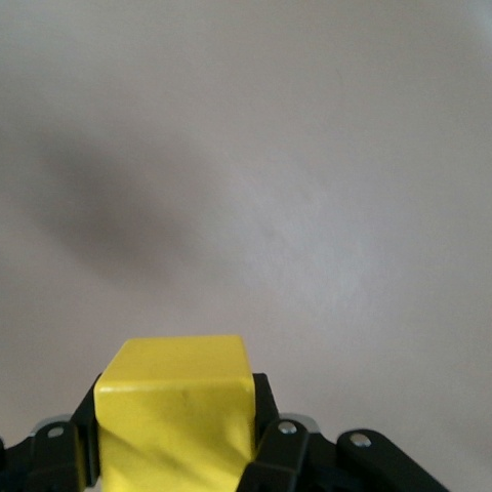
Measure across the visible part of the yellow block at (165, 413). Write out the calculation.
Physical size ≈ 4.9 cm
Endpoints: (96, 413), (253, 413)
Size in the image = 253 - 96 = 157 px
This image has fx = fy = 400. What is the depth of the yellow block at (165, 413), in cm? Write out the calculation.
Distance from the camera = focal length * physical size / size in the image = 400 * 4.9 / 157 = 12.5 cm
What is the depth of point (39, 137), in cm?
34.0
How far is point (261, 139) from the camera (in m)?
0.342
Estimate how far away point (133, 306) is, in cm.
36.5
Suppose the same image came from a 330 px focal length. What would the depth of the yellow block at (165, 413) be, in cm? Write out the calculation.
Distance from the camera = focal length * physical size / size in the image = 330 * 4.9 / 157 = 10.3 cm
